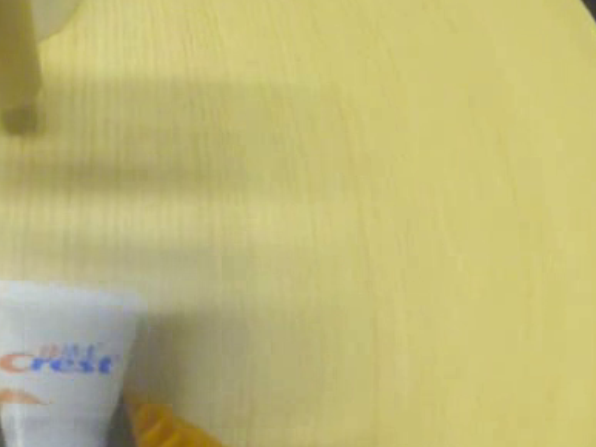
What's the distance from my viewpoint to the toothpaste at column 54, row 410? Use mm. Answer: Approximately 107 mm.
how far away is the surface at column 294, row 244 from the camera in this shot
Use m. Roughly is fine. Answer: Roughly 0.18 m.
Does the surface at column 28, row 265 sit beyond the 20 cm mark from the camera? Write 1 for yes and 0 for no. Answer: 0
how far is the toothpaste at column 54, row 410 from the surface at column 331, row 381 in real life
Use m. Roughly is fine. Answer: My estimate is 0.10 m.
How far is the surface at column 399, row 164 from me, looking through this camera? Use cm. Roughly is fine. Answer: 21 cm, roughly.
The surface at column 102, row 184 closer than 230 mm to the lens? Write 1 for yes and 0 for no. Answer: 1
